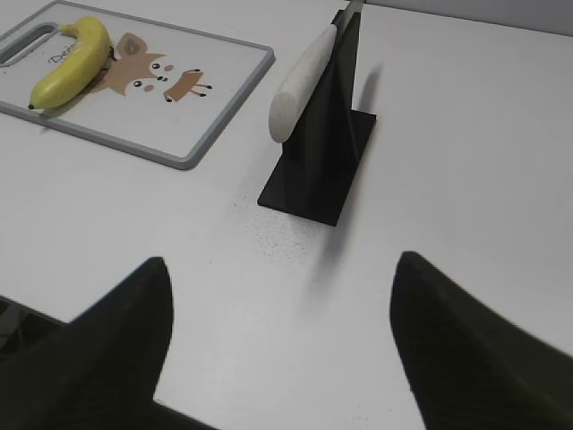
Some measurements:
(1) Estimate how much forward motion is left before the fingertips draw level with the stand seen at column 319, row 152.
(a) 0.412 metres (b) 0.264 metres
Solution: (b)
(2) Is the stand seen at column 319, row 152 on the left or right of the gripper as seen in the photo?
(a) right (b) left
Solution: (a)
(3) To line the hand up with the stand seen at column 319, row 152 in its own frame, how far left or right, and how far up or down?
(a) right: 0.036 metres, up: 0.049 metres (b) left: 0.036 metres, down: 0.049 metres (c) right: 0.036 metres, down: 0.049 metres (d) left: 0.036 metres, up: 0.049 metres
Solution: (c)
